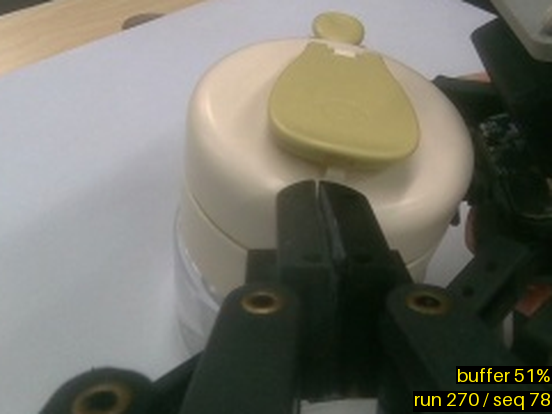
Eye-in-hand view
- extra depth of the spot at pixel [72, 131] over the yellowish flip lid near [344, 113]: 18 centimeters
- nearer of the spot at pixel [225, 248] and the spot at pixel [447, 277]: the spot at pixel [225, 248]
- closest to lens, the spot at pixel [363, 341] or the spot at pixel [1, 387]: the spot at pixel [363, 341]
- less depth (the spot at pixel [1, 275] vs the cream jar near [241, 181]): the cream jar near [241, 181]
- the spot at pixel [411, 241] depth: 10 centimeters
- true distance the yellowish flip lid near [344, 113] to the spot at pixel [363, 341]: 4 centimeters
